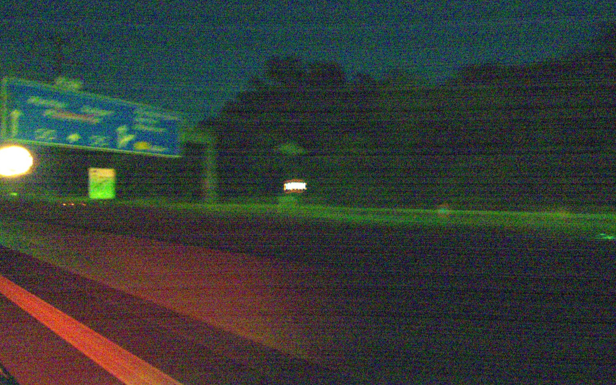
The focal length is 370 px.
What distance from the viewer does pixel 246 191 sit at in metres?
36.2

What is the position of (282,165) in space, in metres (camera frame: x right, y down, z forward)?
(-2.52, -2.51, 35.85)

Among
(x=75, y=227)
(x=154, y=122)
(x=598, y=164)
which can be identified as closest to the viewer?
(x=75, y=227)

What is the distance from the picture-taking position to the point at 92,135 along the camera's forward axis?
2929 cm

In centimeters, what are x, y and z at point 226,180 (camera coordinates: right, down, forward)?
(-931, -133, 4191)

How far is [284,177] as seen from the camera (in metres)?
36.3

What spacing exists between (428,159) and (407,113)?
4163 mm

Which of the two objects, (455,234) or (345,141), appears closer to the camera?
(455,234)

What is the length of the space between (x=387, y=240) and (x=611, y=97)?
36527 millimetres

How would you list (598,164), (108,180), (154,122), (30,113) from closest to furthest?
(598,164) < (30,113) < (154,122) < (108,180)

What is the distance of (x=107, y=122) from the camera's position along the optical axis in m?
30.5

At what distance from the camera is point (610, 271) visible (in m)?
2.29

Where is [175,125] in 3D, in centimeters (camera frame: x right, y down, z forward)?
(-1285, -637, 3523)

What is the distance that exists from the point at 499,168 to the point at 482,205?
234cm

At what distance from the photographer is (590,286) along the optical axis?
7.79 feet

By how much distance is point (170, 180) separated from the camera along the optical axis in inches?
1811

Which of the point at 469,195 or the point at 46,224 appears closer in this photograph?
the point at 46,224

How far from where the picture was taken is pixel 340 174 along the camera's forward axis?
29.4 meters

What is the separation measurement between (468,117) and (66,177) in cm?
7218

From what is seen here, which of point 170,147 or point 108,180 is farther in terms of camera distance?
point 108,180

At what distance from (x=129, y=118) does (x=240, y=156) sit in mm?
13921

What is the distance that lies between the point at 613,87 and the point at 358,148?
65.1 ft

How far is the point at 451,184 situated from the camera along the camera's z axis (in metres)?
25.0
